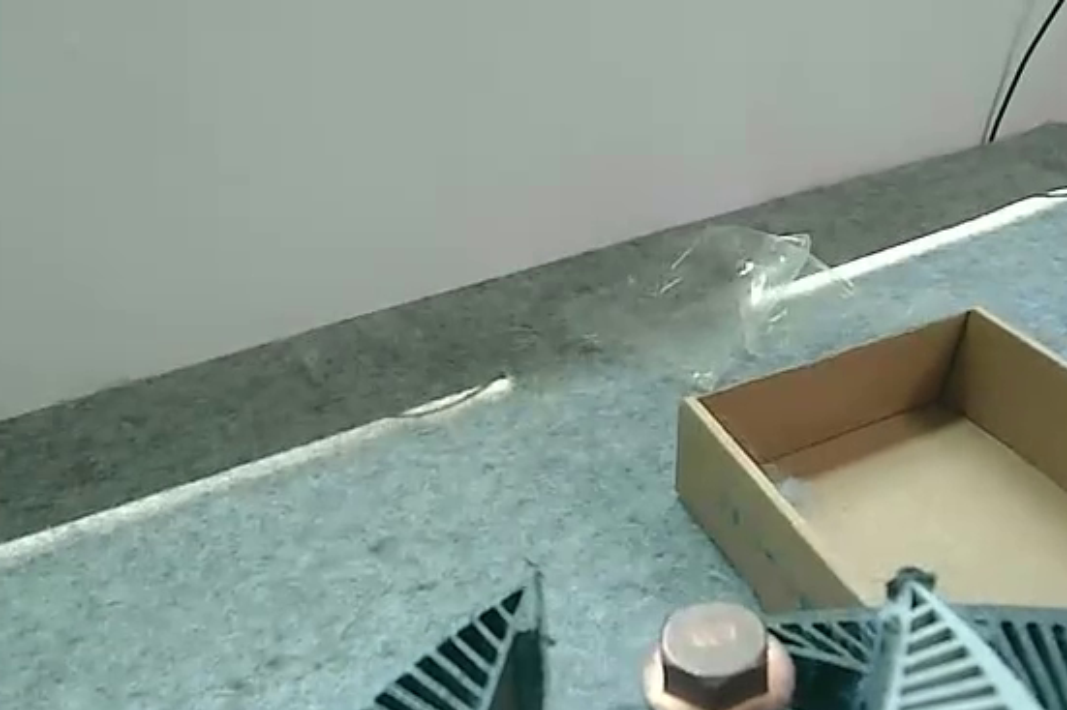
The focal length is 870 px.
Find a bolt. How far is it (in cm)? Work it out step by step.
Pixel: (713, 643)
Edge pixels: (661, 658), (765, 658)
Span in the image = 765 − 661 = 104 px
Actual span ≈ 1.4 cm
Depth = focal length × actual span / span in the image = 870 × 1.4 / 104 = 11.7 cm
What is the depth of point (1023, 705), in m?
0.089
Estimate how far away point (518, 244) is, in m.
0.515
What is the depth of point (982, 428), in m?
0.395
